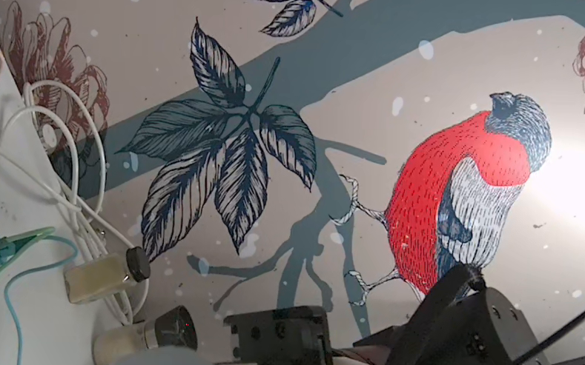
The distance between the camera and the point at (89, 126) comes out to 747 mm.
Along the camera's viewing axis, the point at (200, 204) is 774 mm out.
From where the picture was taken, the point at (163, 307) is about 809 mm away.
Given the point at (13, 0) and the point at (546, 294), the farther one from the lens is the point at (546, 294).
